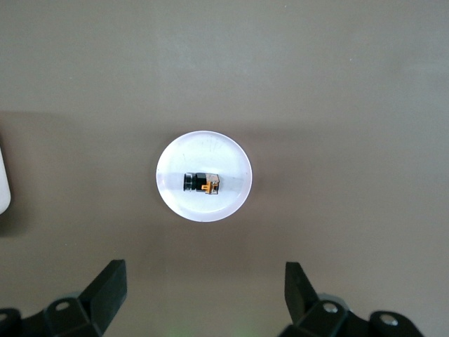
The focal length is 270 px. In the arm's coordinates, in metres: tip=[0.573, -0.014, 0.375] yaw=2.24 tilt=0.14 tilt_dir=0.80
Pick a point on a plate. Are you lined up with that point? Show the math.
Plate: at (198, 151)
Spot straight below the gripper: (215, 152)
Error right in the image ≈ -0.032 m
Error up in the image ≈ 0.002 m
Image right, in the arm's axes = (cos(yaw), sin(yaw)) = (cos(2.24), sin(2.24)) = (-0.620, 0.784)
Image up, in the arm's axes = (-sin(yaw), cos(yaw)) = (-0.784, -0.620)
Move = error right × image right + error up × image up = -0.032 × (-0.620, 0.784) + 0.002 × (-0.784, -0.620) = (0.018, -0.026) m
Target = tip + move = (0.573, -0.014) + (0.018, -0.026) = (0.591, -0.040) m
Distance to move = √(0.018² + (-0.026)²) = 0.032 m
Lined up (within 0.02 m)? 0.032 ≥ 0.02, so no
